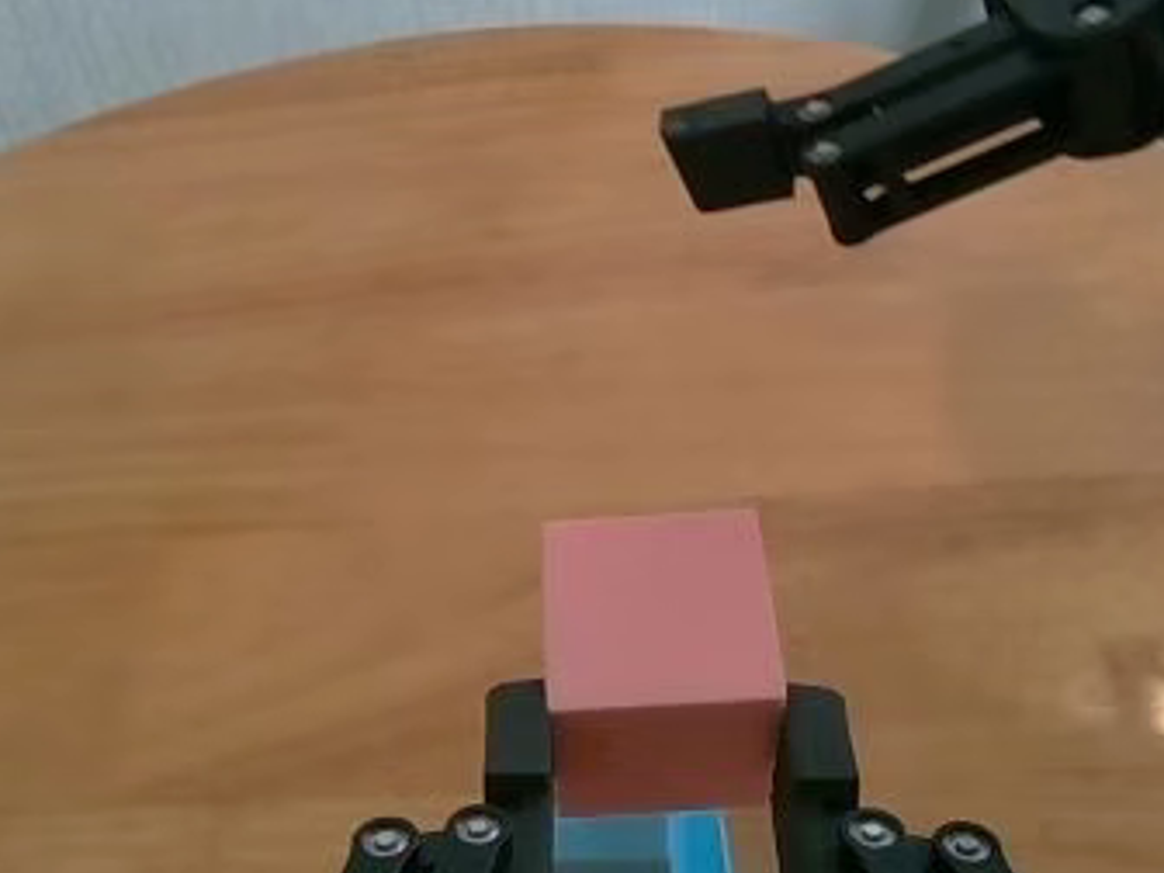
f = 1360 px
the pink block aperture needed ... 3 cm.
depth of the pink block ... 18 cm.
